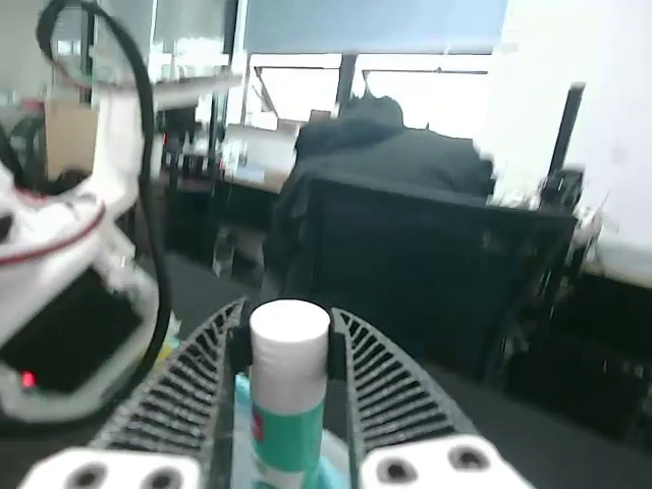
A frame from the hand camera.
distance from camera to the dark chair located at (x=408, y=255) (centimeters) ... 72.0
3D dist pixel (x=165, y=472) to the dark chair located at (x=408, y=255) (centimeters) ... 66.8
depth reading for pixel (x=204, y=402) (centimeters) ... 9.1
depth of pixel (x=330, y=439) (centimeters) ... 35.2
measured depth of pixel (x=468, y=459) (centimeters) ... 7.7
